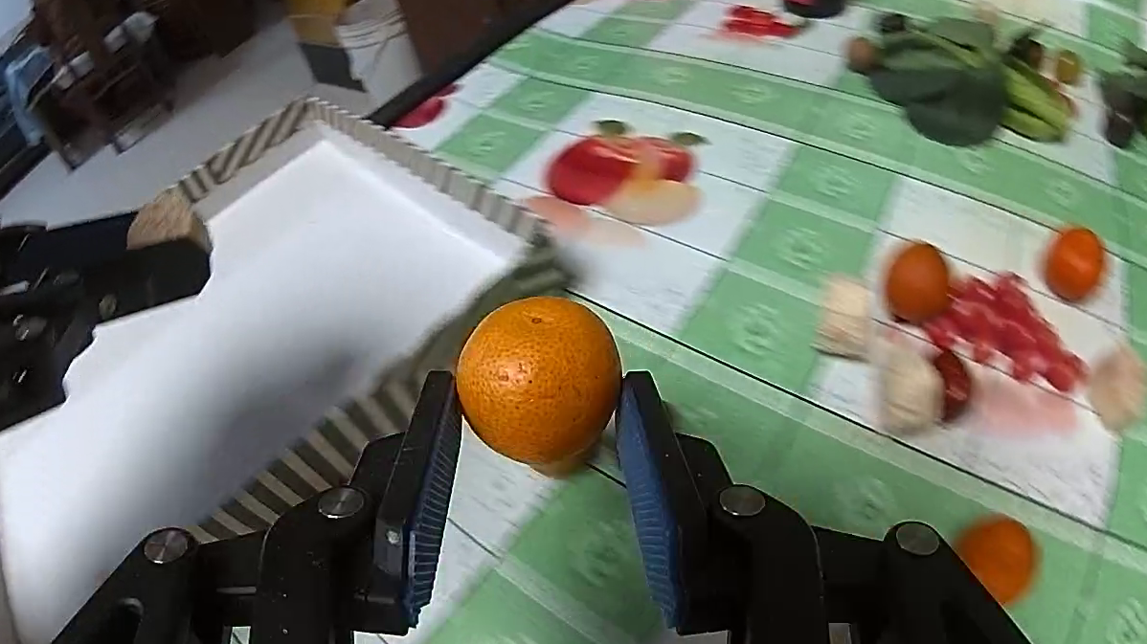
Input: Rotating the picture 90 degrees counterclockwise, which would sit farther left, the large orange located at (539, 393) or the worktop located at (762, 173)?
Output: the worktop
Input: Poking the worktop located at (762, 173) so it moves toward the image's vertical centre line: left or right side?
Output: right
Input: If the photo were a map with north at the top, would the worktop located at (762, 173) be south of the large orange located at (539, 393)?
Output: no
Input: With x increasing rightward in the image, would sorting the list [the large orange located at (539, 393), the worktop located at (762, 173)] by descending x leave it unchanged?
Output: no
